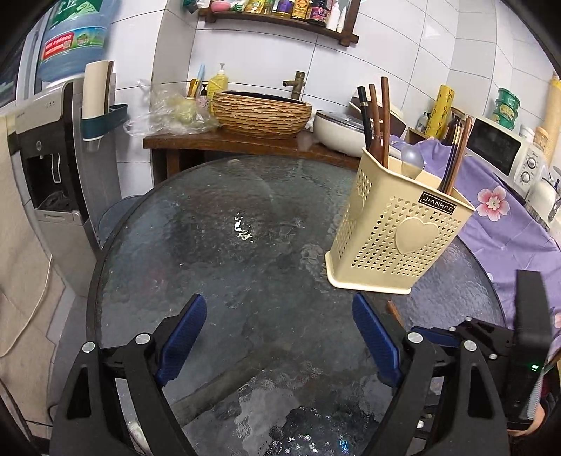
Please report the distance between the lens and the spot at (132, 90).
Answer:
About 474mm.
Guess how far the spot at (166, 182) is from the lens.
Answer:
The spot at (166, 182) sits about 369mm away.
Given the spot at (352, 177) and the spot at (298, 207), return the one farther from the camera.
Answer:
It's the spot at (352, 177).
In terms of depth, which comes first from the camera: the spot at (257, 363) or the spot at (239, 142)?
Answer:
It's the spot at (257, 363).
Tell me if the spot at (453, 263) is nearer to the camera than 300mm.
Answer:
No
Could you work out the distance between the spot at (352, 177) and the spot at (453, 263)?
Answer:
That's roughly 365mm.
